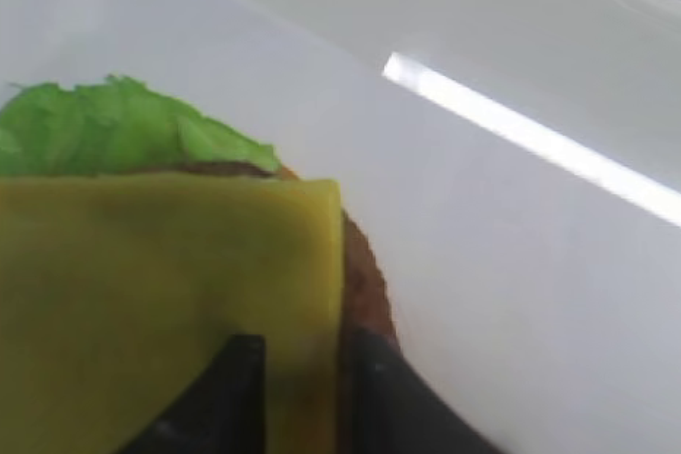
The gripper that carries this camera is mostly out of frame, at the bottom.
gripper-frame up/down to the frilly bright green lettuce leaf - up: 4.0 cm
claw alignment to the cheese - left: 4.2 cm, up: 1.5 cm
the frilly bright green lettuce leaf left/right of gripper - left
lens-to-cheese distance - 13.7 cm
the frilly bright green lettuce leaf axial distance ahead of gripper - 5.9 cm
